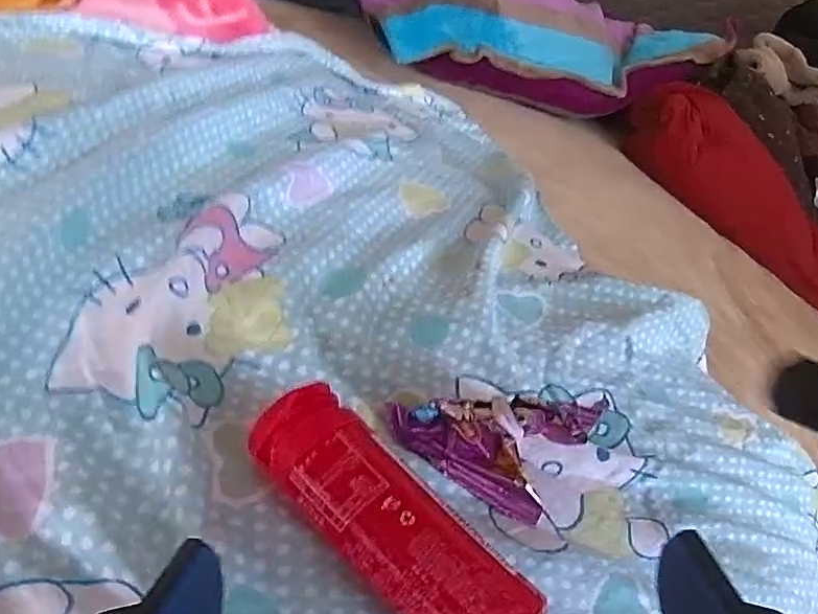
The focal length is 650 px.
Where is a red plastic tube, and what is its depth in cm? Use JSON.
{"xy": [392, 531], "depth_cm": 16.4}
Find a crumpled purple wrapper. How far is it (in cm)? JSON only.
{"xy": [484, 442], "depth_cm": 22.6}
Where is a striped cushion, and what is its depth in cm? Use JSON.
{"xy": [494, 24], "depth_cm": 59.9}
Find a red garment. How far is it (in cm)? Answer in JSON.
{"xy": [766, 202], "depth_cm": 71.7}
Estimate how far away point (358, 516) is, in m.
0.167
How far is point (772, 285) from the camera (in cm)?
70.7
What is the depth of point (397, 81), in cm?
57.0
